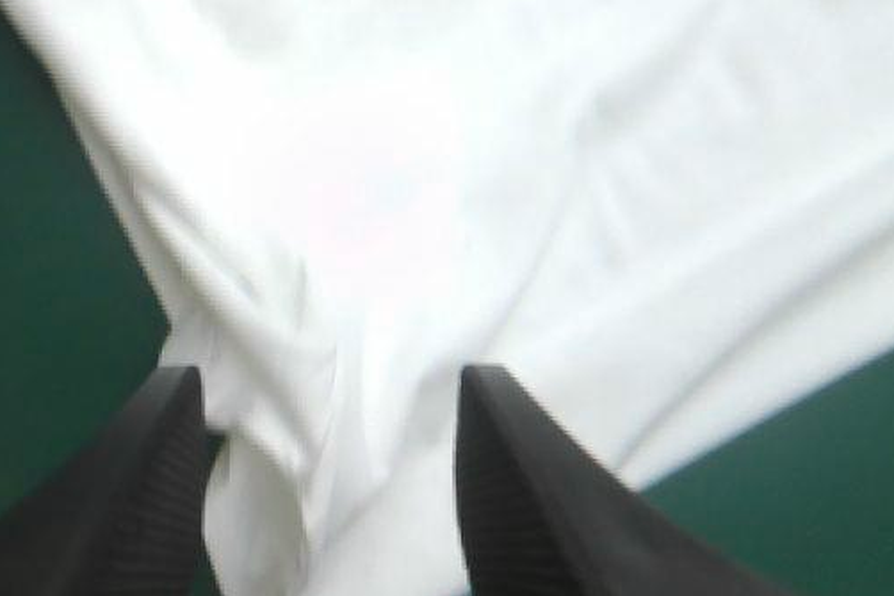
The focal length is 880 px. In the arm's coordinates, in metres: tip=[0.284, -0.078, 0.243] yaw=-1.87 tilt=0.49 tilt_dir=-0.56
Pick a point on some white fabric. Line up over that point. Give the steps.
White fabric: pixel (533, 93)
Where the gripper would land: (274, 359)
Offset right in the image ≈ 0.091 m
Offset up in the image ≈ 0.082 m
Image right, in the arm's axes = (cos(yaw), sin(yaw)) = (cos(-1.87), sin(-1.87)) = (-0.295, -0.956)
Image up, in the arm's axes = (-sin(yaw), cos(yaw)) = (0.956, -0.295)
Move = offset right × image right + offset up × image up = 0.091 × (-0.295, -0.956) + 0.082 × (0.956, -0.295) = (0.052, -0.111) m
New position = tip + move = (0.284, -0.078) + (0.052, -0.111) = (0.336, -0.189) m
Distance to move = √(0.052² + (-0.111)²) = 0.123 m
Lined up already (within 0.02 m)? 0.123 ≥ 0.02, so no
